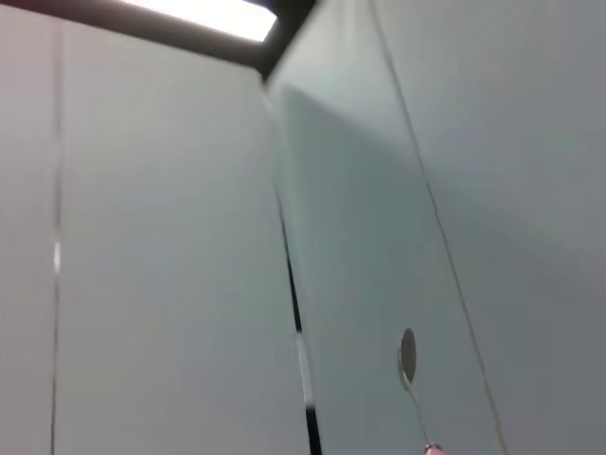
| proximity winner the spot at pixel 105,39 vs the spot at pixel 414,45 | the spot at pixel 414,45 |
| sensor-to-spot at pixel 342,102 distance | 102.9 cm |
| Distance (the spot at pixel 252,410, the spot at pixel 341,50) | 65.3 cm |
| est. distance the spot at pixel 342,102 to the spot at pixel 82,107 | 47.1 cm |
